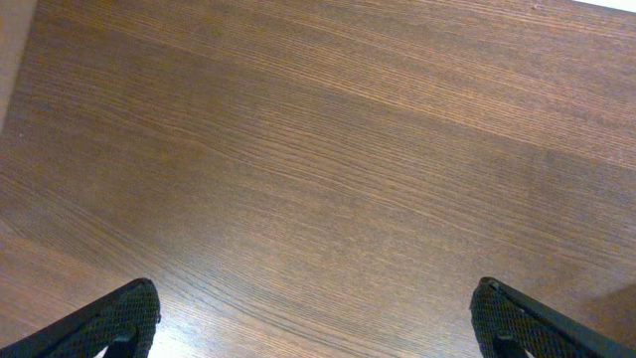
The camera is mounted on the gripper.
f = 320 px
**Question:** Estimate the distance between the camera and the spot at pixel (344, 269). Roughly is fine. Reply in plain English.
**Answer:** The depth of the spot at pixel (344, 269) is 35 centimeters.

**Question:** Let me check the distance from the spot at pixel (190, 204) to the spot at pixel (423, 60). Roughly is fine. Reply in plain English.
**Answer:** As the crow flies, the spot at pixel (190, 204) to the spot at pixel (423, 60) is 30 centimeters.

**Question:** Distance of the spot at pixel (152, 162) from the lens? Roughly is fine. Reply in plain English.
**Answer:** In this image, the depth of the spot at pixel (152, 162) is roughly 38 centimeters.

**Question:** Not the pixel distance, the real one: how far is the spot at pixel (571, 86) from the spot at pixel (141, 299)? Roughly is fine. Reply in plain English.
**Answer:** A straight line from the spot at pixel (571, 86) to the spot at pixel (141, 299) would be 40 centimeters long.

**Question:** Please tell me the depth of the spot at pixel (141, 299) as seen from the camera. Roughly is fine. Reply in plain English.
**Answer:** The camera sees the spot at pixel (141, 299) at a depth of 9 centimeters.

